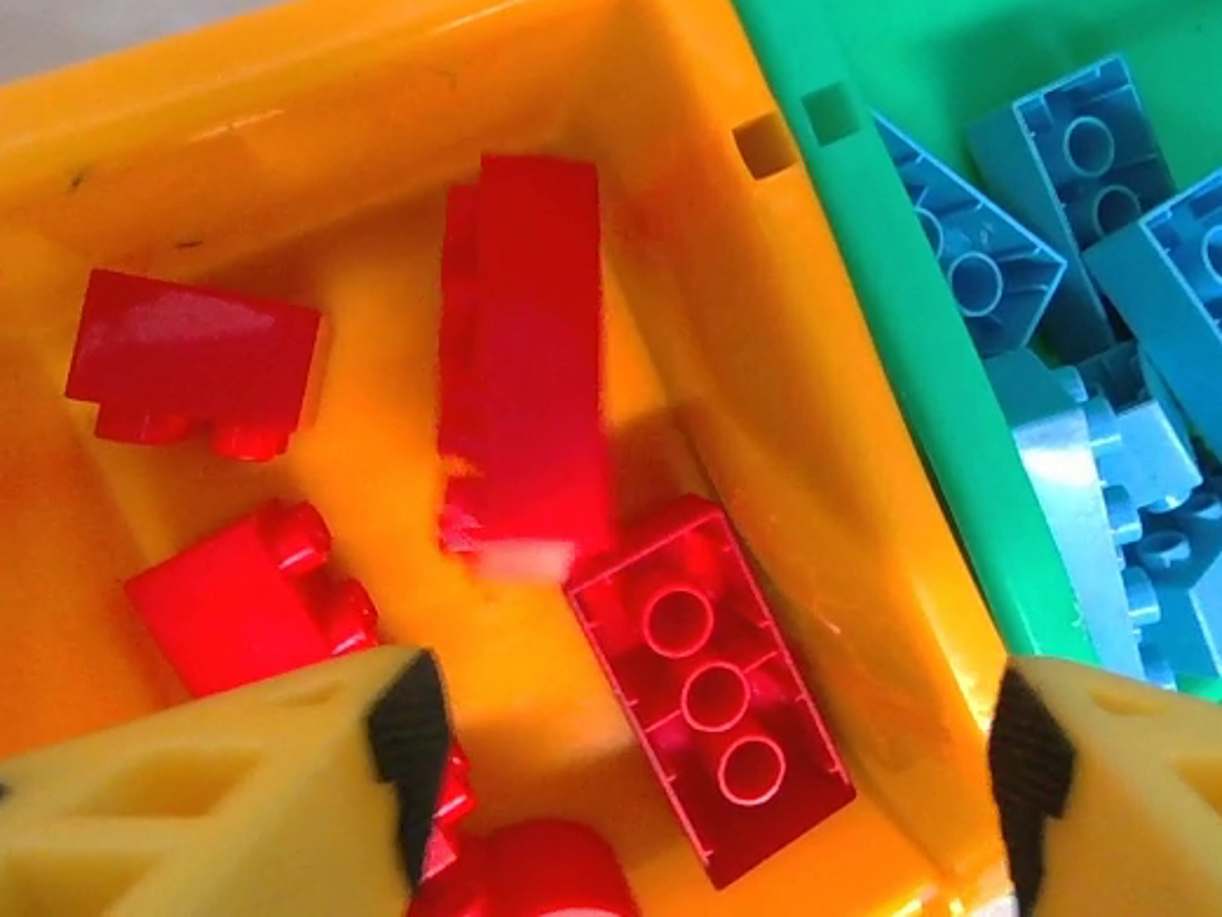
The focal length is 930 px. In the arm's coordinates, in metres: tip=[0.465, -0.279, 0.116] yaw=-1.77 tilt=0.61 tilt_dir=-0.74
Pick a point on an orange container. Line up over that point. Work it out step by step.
Orange container: at (772, 402)
Going straight down, the gripper lands at: (575, 576)
Offset right in the image ≈ 0.022 m
Offset up in the image ≈ 0.031 m
Image right, in the arm's axes = (cos(yaw), sin(yaw)) = (cos(-1.77), sin(-1.77)) = (-0.198, -0.980)
Image up, in the arm's axes = (-sin(yaw), cos(yaw)) = (0.980, -0.198)
Move = offset right * image right + offset up * image up = 0.022 * (-0.198, -0.980) + 0.031 * (0.980, -0.198) = (0.026, -0.028) m
Goal = tip + move = (0.465, -0.279) + (0.026, -0.028) = (0.491, -0.307) m
Length of the move = sqrt(0.026^2 + (-0.028)^2) = 0.038 m
Lined up already (within 0.02 m)? 0.038 >= 0.02, so no
